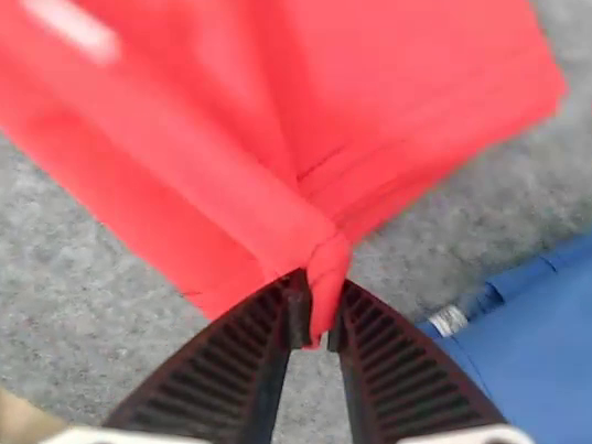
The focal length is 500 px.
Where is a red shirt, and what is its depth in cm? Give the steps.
Location: (268, 106)
Opposite edges: (15, 143), (491, 143)
Size in the image = 491 − 15 = 476 px
True size ≈ 14.7 cm
Depth = focal length × true size ÷ size in the image = 500 × 14.7 ÷ 476 = 15.4 cm
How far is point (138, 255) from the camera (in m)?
0.174
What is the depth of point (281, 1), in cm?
14.3
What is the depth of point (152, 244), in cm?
17.0
